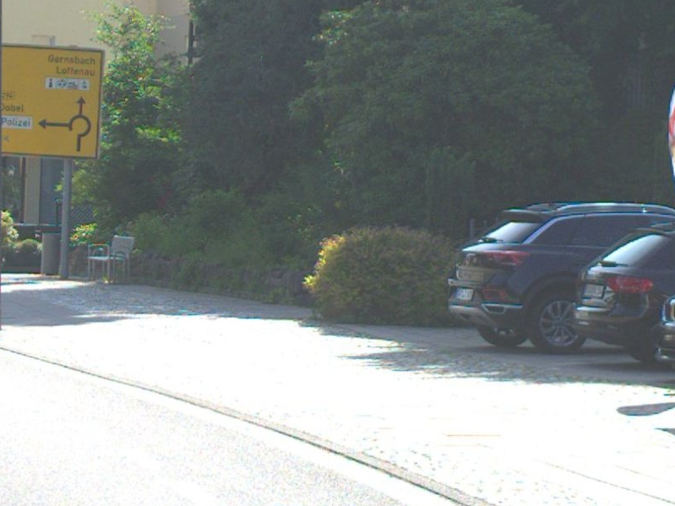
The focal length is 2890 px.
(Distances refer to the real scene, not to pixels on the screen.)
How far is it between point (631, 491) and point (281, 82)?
2982 centimetres

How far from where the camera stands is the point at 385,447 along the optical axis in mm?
17420

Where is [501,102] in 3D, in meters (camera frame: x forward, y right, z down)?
(40.04, 2.25, -2.06)

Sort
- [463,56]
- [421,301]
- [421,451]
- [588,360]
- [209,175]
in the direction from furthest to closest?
[209,175] > [463,56] > [421,301] > [588,360] > [421,451]

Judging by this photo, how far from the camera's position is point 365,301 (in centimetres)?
3509

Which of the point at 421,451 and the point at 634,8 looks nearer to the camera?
the point at 421,451

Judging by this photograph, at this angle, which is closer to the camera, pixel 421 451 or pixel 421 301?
pixel 421 451

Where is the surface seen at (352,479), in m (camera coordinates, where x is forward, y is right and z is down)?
(15.52, 0.08, 1.20)

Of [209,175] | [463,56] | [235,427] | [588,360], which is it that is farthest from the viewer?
[209,175]

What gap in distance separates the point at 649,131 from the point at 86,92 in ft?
41.5

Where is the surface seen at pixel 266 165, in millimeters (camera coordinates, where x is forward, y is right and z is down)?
(47467, -1164, -1425)

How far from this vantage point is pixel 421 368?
27.0 metres

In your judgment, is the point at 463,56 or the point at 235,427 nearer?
the point at 235,427

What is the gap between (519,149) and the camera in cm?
4020

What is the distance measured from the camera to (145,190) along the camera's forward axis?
182ft

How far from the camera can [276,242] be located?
1762 inches

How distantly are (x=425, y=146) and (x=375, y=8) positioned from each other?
511 cm

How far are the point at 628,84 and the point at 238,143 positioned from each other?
374 inches

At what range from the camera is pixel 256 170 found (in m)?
50.6

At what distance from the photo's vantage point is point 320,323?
3423cm

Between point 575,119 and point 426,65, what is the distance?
2.19 meters

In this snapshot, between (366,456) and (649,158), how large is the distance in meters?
24.6

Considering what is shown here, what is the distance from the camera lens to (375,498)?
1449 cm
